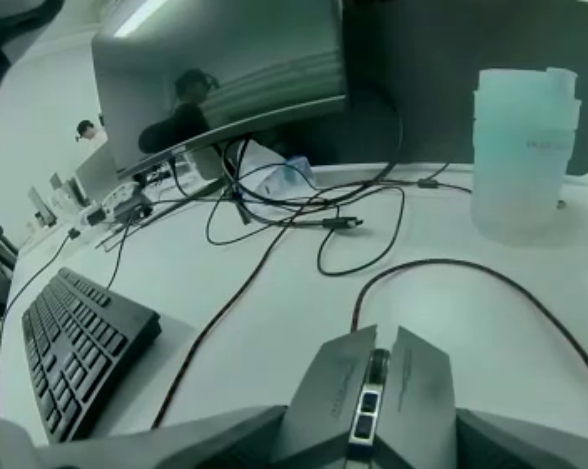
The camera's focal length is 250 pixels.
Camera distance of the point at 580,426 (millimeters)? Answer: roughly 41 millimeters
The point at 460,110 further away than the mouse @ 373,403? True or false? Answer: true
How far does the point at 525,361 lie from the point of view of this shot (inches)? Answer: roughly 3.1 inches
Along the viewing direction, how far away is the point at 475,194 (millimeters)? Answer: roughly 181 millimeters
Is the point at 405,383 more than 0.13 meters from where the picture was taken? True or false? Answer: false
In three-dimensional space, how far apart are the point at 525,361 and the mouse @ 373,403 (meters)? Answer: roughly 0.091 meters
